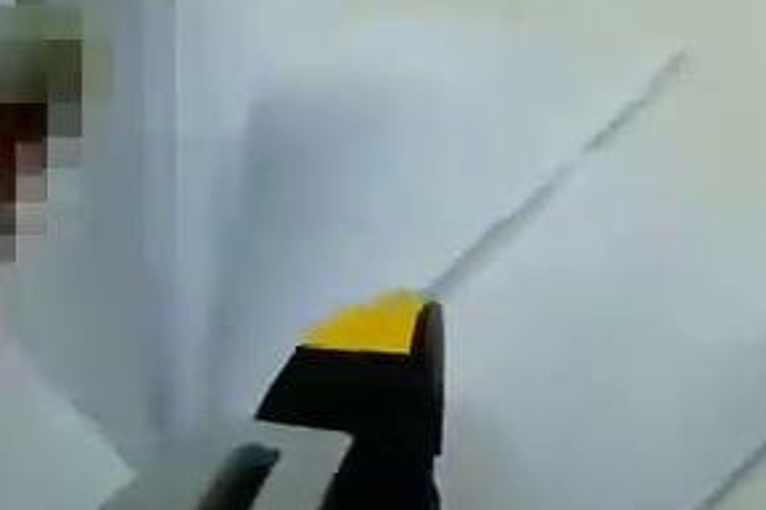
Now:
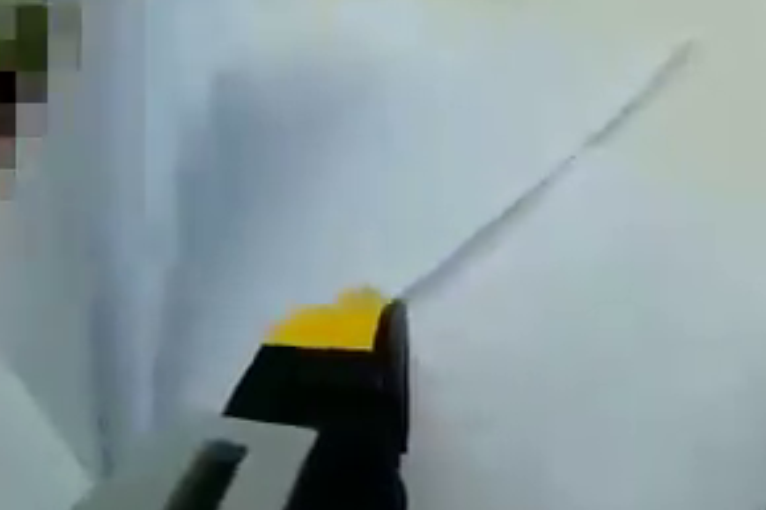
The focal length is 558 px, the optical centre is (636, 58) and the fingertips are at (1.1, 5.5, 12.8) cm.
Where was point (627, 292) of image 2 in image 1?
[627, 290]
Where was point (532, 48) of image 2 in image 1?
[535, 64]
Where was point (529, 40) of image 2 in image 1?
[532, 56]
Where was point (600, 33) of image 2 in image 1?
[599, 46]
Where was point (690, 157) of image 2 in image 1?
[685, 164]
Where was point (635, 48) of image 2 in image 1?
[633, 54]
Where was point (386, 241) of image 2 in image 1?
[402, 248]
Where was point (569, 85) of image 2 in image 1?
[571, 99]
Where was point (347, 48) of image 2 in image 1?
[360, 68]
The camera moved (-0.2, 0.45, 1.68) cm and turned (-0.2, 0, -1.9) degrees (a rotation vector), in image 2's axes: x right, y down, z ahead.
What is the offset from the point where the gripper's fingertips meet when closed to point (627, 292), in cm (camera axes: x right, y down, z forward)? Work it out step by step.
In image 1: (627, 290)
Lens distortion: small
With the camera's turn undone = (627, 290) rotated by (0.2, 0, 1.9) degrees = (619, 287)
Disparity in x = 619 - 627 = -8 px, too small to triangulate
Depth by eye ~ 13.5 cm
Right of the camera ~ -0.2 cm
Down from the camera ~ 6.0 cm
Offset = (right, down, depth) - fingertips = (-0.2, 6.0, 13.5) - (1.1, 5.5, 12.8) = (-1.3, 0.5, 0.7) cm
Between the fingers? maybe
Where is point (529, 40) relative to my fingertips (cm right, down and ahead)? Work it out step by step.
In image 1: (532, 56)
Lens distortion: too large to triangulate
Depth by eye ~ 29.1 cm
Right of the camera = (x - centre x) * depth / focal length = (529 - 636) * 29.1 / 558 = -5.6 cm
Down from the camera = (y - centre y) * depth / focal length = (40 - 58) * 29.1 / 558 = -0.9 cm
Offset = (right, down, depth) - fingertips = (-5.6, -0.9, 29.1) - (1.1, 5.5, 12.8) = (-6.7, -6.4, 16.3) cm
Between the fingers? no
